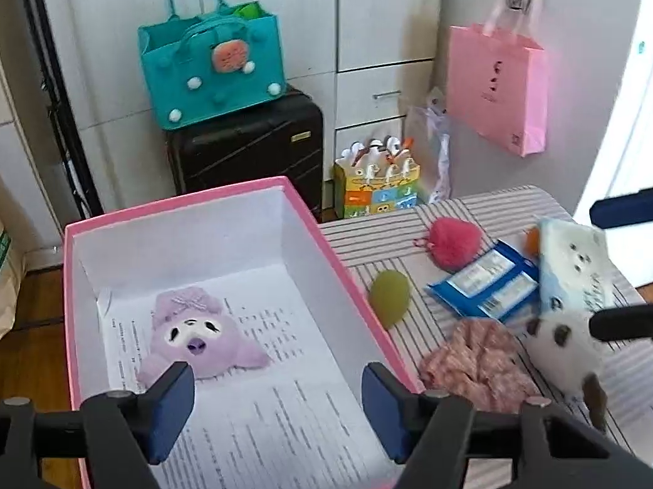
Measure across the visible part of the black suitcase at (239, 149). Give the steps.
Actual size: about 36.7 cm
Edges: (167, 148), (322, 151)
Size in pixels = sqrt((322 - 167)^2 + (151 - 148)^2) = 155 px
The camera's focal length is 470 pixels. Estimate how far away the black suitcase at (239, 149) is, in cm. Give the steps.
Distance from the camera = focal length * actual size / size in pixels = 470 * 36.7 / 155 = 111.3 cm
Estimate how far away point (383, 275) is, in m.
0.437
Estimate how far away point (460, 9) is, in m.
1.111
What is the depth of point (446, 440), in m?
0.082
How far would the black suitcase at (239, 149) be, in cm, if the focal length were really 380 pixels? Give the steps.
Distance from the camera = focal length * actual size / size in pixels = 380 * 36.7 / 155 = 90.0 cm
